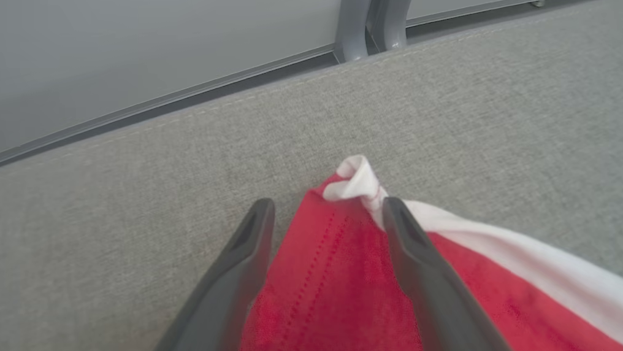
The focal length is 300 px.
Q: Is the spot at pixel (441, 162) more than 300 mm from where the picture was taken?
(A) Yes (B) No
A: (B) No
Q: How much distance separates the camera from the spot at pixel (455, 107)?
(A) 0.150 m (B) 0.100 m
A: (A) 0.150 m
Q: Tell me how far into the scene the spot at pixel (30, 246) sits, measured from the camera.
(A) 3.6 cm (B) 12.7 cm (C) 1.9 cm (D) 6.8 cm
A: (B) 12.7 cm
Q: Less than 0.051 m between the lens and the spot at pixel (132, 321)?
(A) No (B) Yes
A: (A) No
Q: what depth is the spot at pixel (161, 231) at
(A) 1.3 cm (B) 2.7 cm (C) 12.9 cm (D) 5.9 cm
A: (C) 12.9 cm
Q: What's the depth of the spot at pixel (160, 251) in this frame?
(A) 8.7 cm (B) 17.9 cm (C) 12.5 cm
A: (C) 12.5 cm
